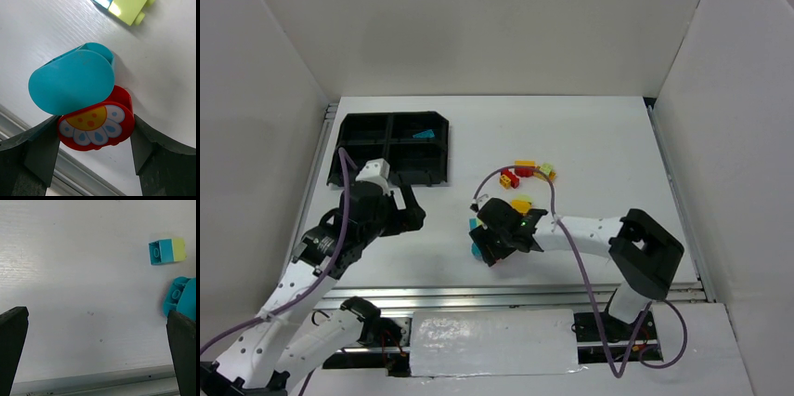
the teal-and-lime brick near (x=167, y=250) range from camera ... 13.4 inches
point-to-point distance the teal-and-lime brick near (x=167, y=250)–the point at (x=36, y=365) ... 9.0 inches
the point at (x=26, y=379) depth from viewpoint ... 13.0 inches
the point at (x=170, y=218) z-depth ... 14.7 inches
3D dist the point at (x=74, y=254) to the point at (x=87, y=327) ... 3.9 inches
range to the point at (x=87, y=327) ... 13.7 inches
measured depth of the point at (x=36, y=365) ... 13.1 inches
